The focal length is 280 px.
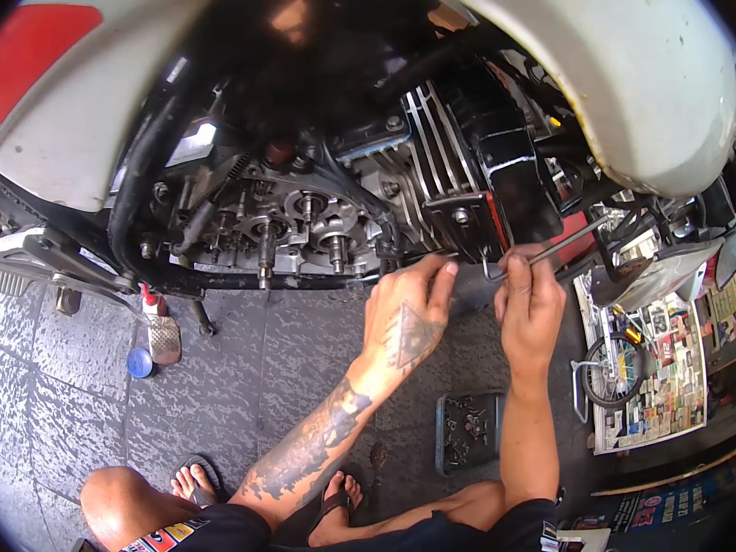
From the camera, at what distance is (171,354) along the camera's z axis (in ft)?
0.84

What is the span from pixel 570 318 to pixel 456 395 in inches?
56.09

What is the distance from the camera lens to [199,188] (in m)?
0.20

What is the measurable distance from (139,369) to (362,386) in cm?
47.5

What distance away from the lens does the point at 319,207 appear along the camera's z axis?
0.25 meters

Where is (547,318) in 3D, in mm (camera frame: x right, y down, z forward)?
(152, 36, 204)

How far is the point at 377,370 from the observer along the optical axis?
8.98 inches

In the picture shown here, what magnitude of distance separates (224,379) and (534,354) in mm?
570

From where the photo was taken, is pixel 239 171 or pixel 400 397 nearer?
pixel 239 171

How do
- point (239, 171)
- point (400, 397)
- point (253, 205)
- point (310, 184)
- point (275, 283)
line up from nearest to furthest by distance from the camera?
point (239, 171), point (310, 184), point (253, 205), point (275, 283), point (400, 397)

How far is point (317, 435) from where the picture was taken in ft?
0.74

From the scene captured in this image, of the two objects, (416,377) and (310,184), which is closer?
(310,184)

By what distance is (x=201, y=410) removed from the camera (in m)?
0.47

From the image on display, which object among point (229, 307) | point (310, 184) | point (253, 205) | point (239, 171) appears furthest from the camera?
point (229, 307)

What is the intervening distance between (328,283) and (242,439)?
0.41 m

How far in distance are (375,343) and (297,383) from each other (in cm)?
44.1

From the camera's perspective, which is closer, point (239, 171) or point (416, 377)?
point (239, 171)

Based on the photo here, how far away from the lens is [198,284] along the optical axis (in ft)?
0.98

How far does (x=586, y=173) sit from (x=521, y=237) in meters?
0.21

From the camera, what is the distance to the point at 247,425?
509mm

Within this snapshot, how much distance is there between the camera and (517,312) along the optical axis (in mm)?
220

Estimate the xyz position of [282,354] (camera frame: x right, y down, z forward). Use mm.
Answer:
(-196, 180, 612)

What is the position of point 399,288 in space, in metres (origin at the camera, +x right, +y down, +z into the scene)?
(0.027, 0.011, 0.243)
